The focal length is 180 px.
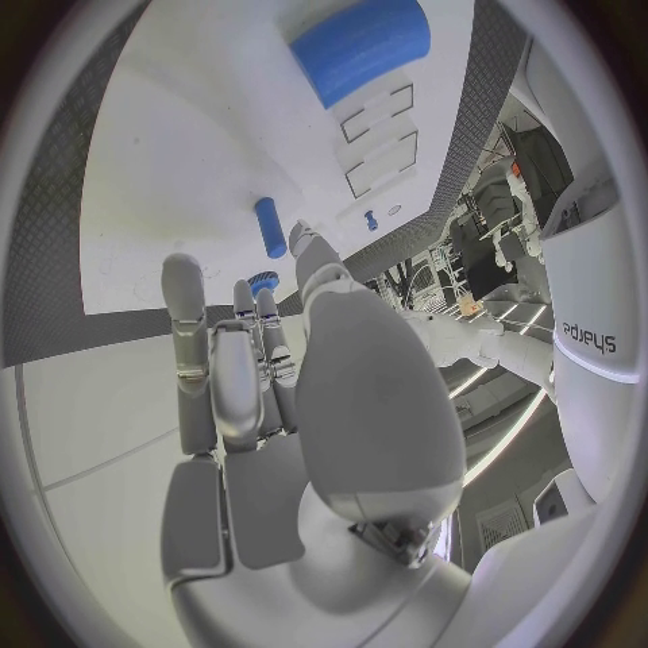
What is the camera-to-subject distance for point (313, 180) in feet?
0.471

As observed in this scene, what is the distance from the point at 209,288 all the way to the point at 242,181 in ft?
0.520

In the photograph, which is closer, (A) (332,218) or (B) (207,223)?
(B) (207,223)

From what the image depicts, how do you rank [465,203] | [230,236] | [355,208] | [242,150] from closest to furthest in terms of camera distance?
1. [242,150]
2. [230,236]
3. [355,208]
4. [465,203]

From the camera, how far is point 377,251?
1.381ft

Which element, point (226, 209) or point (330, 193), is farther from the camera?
point (330, 193)

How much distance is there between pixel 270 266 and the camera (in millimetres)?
260

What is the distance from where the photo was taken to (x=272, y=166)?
0.111 m

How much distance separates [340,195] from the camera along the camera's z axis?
0.175 meters

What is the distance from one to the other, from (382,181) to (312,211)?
0.279 ft

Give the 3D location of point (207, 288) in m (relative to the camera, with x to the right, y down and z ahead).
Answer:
(-0.154, -0.039, 0.222)

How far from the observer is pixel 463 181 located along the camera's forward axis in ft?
0.742

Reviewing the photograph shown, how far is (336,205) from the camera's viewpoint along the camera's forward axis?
0.190m

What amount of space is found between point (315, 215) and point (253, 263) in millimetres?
98

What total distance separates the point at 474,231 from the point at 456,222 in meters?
0.664

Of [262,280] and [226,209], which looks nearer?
[226,209]

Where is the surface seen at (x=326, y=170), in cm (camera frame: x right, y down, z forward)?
(0.7, -10.8, 13.8)

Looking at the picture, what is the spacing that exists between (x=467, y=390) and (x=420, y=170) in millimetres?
3280

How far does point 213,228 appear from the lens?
0.441 ft

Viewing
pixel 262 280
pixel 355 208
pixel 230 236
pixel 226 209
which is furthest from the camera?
pixel 262 280

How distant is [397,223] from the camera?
297 mm

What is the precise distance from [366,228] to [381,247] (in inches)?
5.94

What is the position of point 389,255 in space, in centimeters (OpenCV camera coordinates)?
(21.2, -16.2, 50.2)
